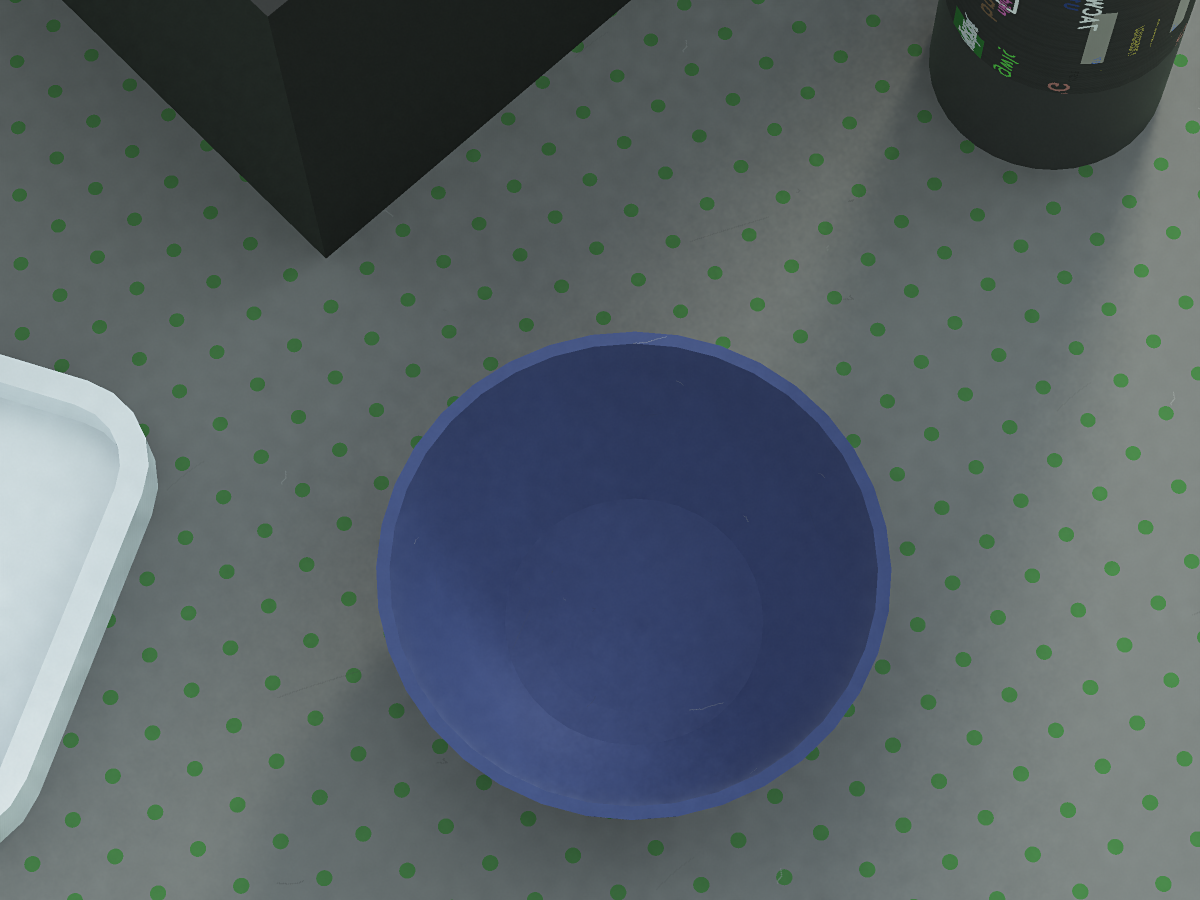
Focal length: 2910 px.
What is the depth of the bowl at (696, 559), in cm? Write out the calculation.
Real size ≈ 11.4 cm
Endpoints: (385, 637), (881, 513)
Size in the image = √((881 − 385)² + (637 − 513)²) = 511 px
Distance = focal length × real size ÷ size in the image = 2910 × 11.4 ÷ 511 = 64.9 cm
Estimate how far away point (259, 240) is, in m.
0.724
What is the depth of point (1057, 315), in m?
0.714
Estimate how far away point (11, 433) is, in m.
0.703
